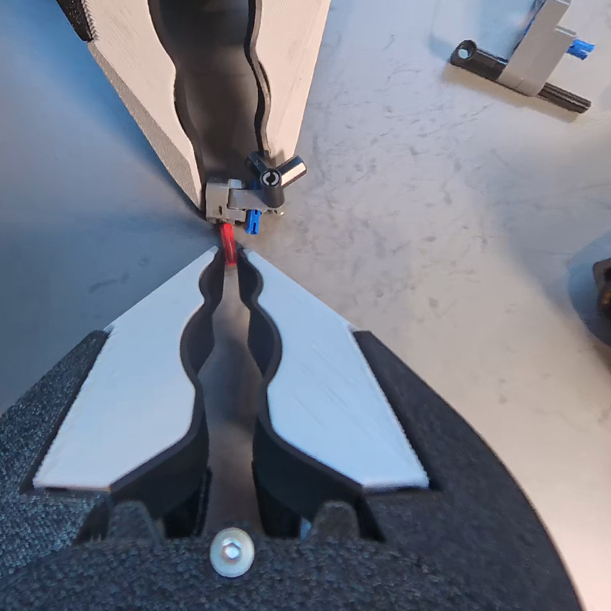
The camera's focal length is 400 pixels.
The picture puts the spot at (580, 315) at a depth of 16.4 centimetres.
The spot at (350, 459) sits 7.1 centimetres from the camera.
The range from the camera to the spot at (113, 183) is 15.1 centimetres.
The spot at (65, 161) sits 14.9 centimetres from the camera.
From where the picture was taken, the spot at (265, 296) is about 10.8 centimetres away.
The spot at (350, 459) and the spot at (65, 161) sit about 15.8 centimetres from each other.
